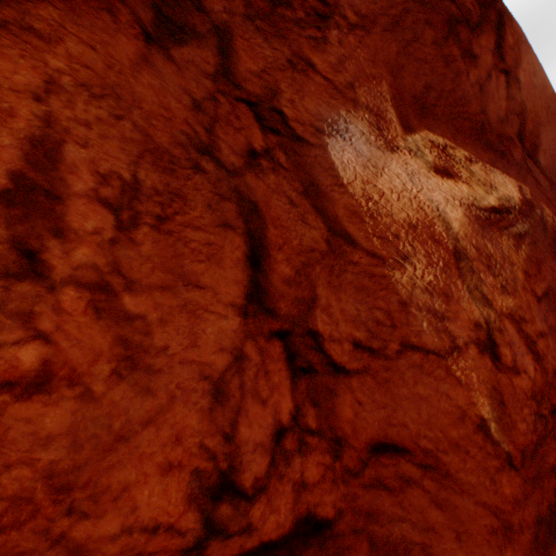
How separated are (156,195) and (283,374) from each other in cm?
163

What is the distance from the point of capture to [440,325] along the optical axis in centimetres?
279

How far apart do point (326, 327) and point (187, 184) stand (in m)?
1.68

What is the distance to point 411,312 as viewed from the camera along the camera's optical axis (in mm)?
2779

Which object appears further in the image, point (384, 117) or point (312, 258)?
point (384, 117)

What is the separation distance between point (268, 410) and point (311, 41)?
14.6ft

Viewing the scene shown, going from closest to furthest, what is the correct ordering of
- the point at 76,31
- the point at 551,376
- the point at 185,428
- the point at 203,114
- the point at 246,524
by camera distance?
the point at 185,428
the point at 246,524
the point at 76,31
the point at 203,114
the point at 551,376

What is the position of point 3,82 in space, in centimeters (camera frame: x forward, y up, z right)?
(152, 107, -151)

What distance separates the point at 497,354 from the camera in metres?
2.90

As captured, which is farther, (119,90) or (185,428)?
(119,90)

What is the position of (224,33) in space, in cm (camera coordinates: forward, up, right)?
(314, 276, -60)

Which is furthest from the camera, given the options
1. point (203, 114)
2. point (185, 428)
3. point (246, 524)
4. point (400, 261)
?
point (400, 261)

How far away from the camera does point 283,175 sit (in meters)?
2.70

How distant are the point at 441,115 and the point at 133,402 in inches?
213

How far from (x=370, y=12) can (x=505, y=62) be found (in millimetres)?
2774

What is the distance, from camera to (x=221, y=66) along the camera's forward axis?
9.80ft

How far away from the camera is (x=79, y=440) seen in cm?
134

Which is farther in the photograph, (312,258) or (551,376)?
(551,376)

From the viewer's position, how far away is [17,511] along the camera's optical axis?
1223mm

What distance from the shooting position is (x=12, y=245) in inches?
50.8

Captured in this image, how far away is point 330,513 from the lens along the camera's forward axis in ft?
7.28

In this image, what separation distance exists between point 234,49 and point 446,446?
15.3ft

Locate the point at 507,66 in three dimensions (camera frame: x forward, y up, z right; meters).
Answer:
(4.93, 3.75, 4.07)
